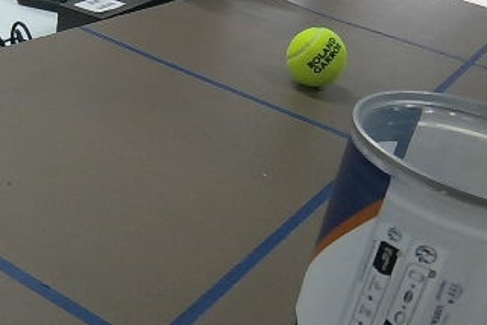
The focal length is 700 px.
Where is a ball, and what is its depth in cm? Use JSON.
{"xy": [314, 52], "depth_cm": 79.4}
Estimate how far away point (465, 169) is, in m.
0.244
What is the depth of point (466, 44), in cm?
108.2
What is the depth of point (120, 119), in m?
0.677
